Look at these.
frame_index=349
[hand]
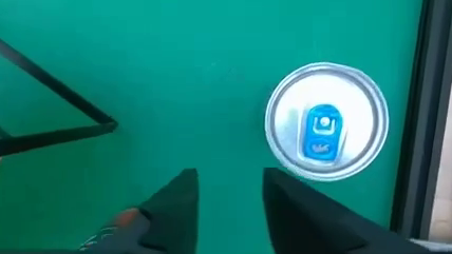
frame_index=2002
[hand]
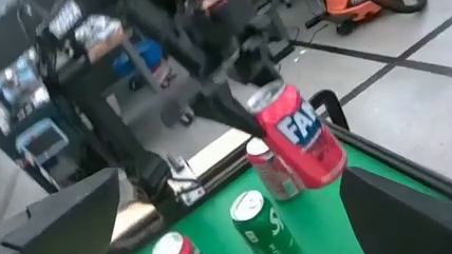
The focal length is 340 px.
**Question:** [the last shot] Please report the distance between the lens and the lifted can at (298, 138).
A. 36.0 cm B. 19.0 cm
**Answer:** A

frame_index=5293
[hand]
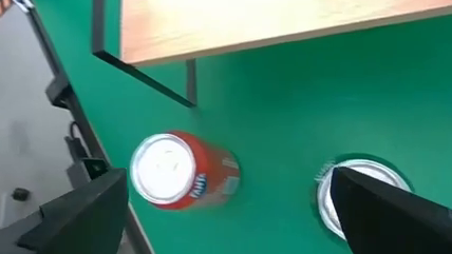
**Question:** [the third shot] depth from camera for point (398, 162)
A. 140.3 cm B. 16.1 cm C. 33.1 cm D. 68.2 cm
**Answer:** C

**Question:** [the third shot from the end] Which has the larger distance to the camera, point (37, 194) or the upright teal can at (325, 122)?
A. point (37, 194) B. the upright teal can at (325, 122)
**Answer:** A

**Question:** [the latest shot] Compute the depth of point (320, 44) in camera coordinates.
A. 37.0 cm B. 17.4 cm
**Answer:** A

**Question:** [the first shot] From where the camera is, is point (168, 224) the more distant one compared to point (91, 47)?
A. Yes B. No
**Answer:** B

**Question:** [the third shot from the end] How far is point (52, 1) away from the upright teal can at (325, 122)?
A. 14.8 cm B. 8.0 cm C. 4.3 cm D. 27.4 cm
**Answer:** D

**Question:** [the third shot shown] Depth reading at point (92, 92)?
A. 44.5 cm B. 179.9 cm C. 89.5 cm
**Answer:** A

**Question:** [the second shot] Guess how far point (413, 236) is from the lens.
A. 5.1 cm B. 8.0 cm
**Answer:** B

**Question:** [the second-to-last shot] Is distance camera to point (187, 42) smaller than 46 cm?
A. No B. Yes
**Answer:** B

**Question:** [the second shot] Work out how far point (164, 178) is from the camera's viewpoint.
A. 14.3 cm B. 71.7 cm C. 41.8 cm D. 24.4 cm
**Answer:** B

